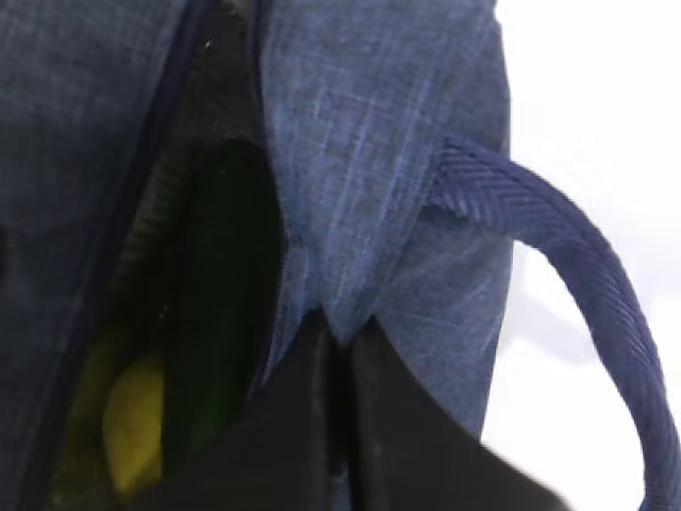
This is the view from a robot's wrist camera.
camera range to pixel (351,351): 0.10 meters
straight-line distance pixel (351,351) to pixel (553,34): 0.30 meters
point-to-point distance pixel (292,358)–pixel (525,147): 0.28 meters
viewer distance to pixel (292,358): 0.09 meters
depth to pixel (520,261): 0.31 meters
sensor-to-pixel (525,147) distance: 0.33 meters
